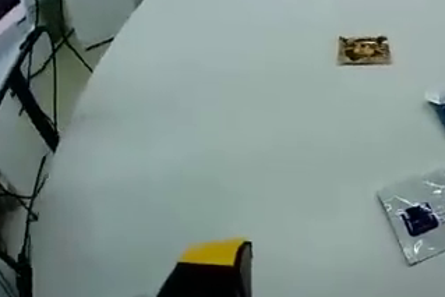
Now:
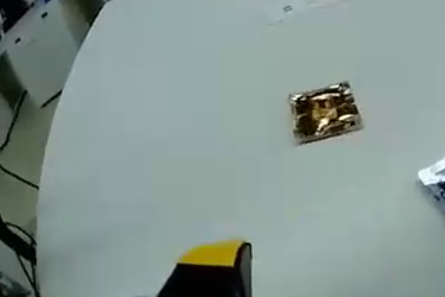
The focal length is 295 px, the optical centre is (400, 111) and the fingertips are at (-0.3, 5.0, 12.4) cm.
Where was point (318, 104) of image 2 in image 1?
[360, 45]
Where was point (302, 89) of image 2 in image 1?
[350, 36]
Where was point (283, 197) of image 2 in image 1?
[321, 93]
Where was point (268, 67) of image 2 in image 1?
[325, 20]
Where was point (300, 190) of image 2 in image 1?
[335, 90]
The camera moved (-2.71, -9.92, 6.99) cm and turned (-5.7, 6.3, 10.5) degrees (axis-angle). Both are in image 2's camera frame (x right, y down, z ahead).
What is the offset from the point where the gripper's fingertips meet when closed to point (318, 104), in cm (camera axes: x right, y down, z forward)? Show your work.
In image 1: (360, 45)
Lens distortion: small
Corrected for the turn = (360, 45) rotated by (5.7, -6.3, -10.5) degrees = (310, 24)
Shift in y = 24 − 104 = -80 px
Pixels from centre = 24 − 111 = -87 px
Depth = (focal length × move down − pixels from centre × move ahead) / shift = (295 × (-9.92) − (-87) × 6.99) / (-80) = (-2926.4 − (-608.13)) / (-80) = -2318.27 / (-80) = 29.0 cm
Right of the camera ≈ -8.3 cm
Down from the camera ≈ -0.7 cm
From the fingertips = (right, down, depth) − fingertips = (-8.3, -0.7, 29.0) − (-0.3, 5.0, 12.4) = (-8.0, -5.7, 16.6) cm
Would the fingertips close on that exact spot? no
